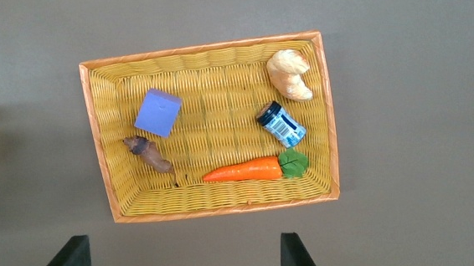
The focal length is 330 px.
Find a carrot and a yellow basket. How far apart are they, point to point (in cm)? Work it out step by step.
Carrot: at (244, 168), depth: about 57.9 cm
Yellow basket: at (98, 136), depth: about 53.3 cm
Gap across the image: about 25.2 cm
Depth gap = 57.9 - 53.3 = 4.6 cm
Total distance = sqrt(gap across the image^2 + depth gap^2) = sqrt(25.2^2 + 4.6^2) = 25.6 cm
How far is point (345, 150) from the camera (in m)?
0.595
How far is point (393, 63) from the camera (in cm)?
57.0
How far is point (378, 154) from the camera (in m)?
0.595
